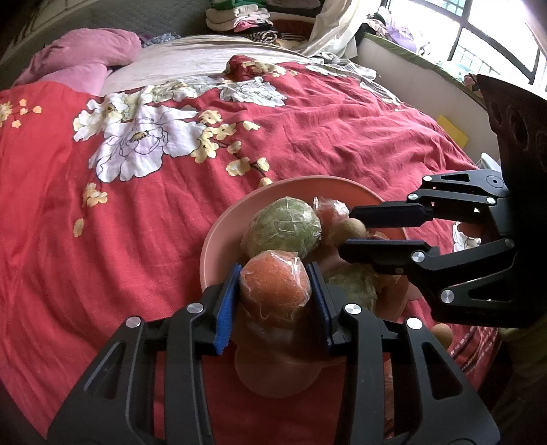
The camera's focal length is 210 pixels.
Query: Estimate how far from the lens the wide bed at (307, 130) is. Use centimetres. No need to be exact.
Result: Estimated at 23 cm.
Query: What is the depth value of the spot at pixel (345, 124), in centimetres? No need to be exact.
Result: Roughly 27 cm from the viewpoint.
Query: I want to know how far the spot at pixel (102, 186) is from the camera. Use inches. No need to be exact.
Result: The spot at pixel (102, 186) sits about 6 in away.
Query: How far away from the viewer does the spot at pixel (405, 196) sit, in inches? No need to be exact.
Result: Approximately 7 in.
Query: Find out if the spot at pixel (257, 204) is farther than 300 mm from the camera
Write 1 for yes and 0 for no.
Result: 0
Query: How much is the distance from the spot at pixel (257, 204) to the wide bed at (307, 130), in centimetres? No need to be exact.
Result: That's roughly 14 cm.
